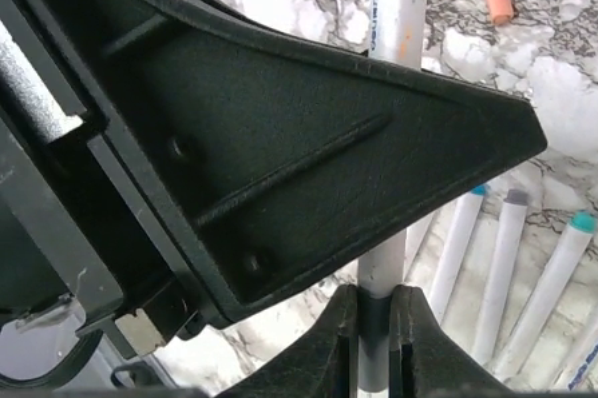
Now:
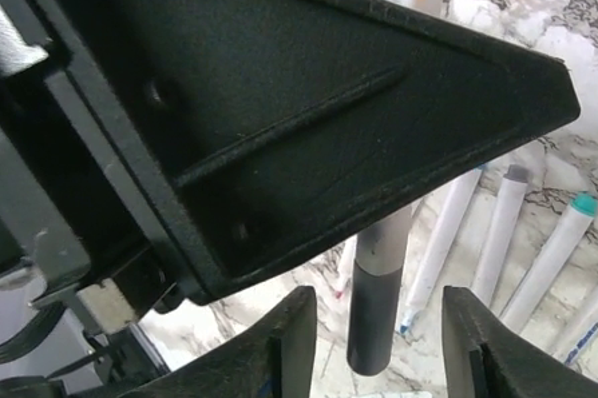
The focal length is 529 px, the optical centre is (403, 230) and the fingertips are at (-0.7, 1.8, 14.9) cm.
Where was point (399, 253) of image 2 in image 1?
[396, 277]
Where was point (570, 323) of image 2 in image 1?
[578, 339]
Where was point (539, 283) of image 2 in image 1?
[545, 302]
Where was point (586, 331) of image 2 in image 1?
[593, 346]
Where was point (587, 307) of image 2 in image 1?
[593, 322]
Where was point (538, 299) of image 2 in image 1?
[545, 318]
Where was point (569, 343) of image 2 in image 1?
[578, 359]
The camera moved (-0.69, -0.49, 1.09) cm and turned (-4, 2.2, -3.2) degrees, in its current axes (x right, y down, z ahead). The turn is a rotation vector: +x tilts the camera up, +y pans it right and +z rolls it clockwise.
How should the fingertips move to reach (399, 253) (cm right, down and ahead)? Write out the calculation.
Match in image 1: (396, 277)
Lens distortion: small
Corrected for the turn = (396, 277) rotated by (4, -2.2, 3.2) degrees = (374, 239)
Disparity in x = 374 - 399 = -25 px
Pixels from centre = 374 - 403 = -29 px
Depth = (focal length * move right - pixels from centre * move ahead) / disparity = (529 * (-0.69) - (-29) * 1.09) / (-25) = (-365.01 - (-31.61)) / (-25) = -333.4 / (-25) = 13.3 cm
Right of the camera = (x - centre x) * depth / focal length = (399 - 403) * 13.3 / 529 = -0.1 cm
Down from the camera = (y - centre y) * depth / focal length = (253 - 230) * 13.3 / 529 = 0.6 cm
Offset = (right, down, depth) - fingertips = (-0.1, 0.6, 13.3) - (-0.7, 1.8, 14.9) = (0.6, -1.2, -1.6) cm
Between the fingers? no
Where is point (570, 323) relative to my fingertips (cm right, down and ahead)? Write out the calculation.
Match in image 1: (578, 339)
Lens distortion: small
Corrected for the turn = (578, 339) rotated by (4, -2.2, 3.2) degrees = (549, 309)
Disparity in x = 549 - 570 = -21 px
Pixels from centre = 549 - 403 = 146 px
Depth = (focal length * move right - pixels from centre * move ahead) / disparity = (529 * (-0.69) - 146 * 1.09) / (-21) = (-365.01 - 159.14) / (-21) = -524.15 / (-21) = 25.0 cm
Right of the camera = (x - centre x) * depth / focal length = (570 - 403) * 25.0 / 529 = 7.9 cm
Down from the camera = (y - centre y) * depth / focal length = (323 - 230) * 25.0 / 529 = 4.4 cm
Offset = (right, down, depth) - fingertips = (7.9, 4.4, 25.0) - (-0.7, 1.8, 14.9) = (8.6, 2.6, 10.1) cm
Between the fingers? no
